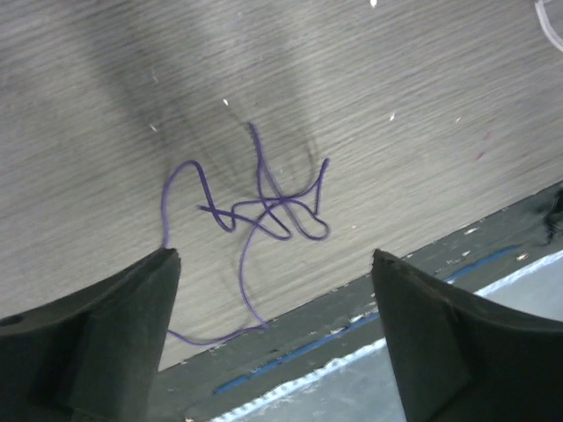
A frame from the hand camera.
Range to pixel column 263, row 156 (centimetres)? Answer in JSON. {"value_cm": 18.1}
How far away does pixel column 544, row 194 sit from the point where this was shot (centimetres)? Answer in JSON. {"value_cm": 29.3}
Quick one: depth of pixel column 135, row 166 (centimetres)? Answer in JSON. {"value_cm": 16.2}
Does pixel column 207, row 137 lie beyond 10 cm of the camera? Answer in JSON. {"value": true}
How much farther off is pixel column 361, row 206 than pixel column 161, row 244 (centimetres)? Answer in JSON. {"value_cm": 3.5}
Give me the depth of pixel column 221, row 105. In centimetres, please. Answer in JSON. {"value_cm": 15.8}
